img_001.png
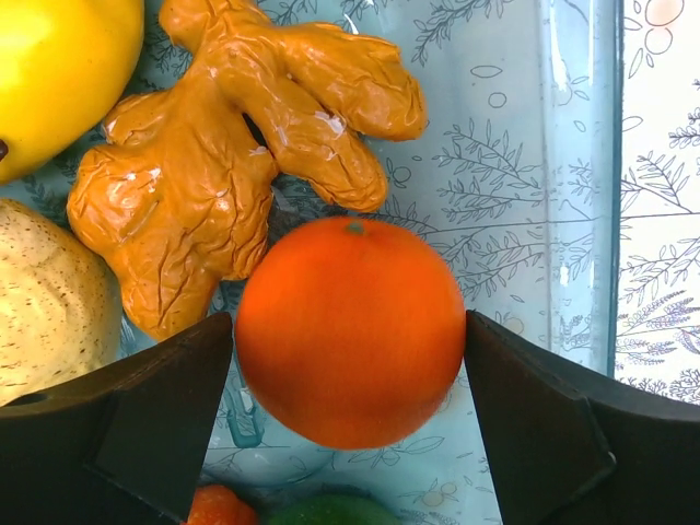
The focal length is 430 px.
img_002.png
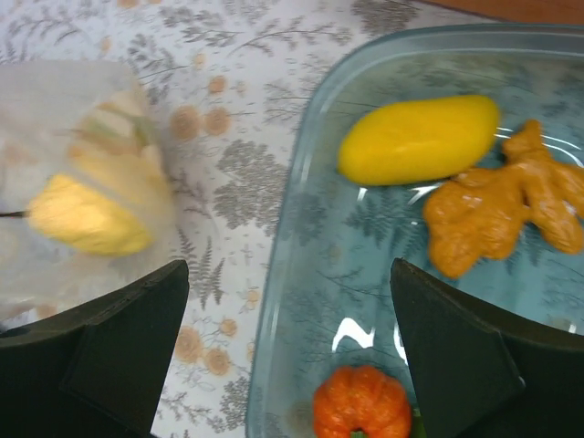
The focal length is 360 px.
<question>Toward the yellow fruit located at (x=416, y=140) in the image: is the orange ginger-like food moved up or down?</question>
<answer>Up</answer>
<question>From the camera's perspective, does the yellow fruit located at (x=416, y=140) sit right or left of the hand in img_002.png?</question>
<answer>Right</answer>
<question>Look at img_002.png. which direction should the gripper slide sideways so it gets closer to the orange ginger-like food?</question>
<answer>Right</answer>
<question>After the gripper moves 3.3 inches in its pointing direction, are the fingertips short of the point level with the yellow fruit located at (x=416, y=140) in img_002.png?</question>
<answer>Yes</answer>
